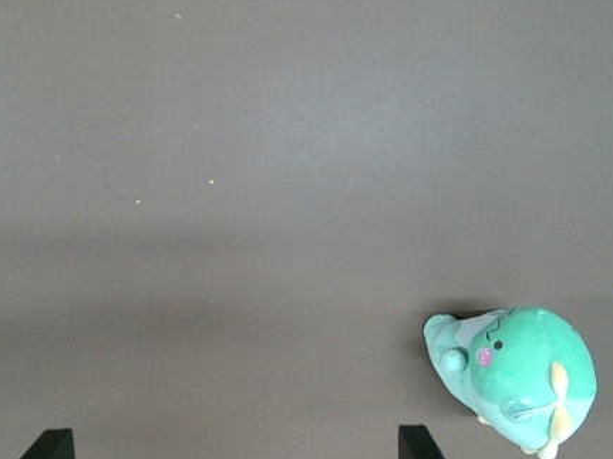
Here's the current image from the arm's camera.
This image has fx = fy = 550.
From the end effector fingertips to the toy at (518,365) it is 370 millimeters.
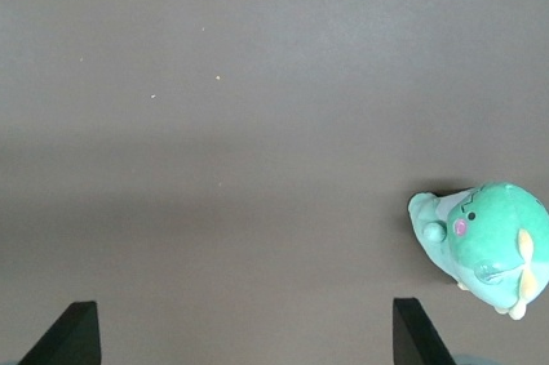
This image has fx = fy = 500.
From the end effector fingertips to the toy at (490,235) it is 376 millimeters.
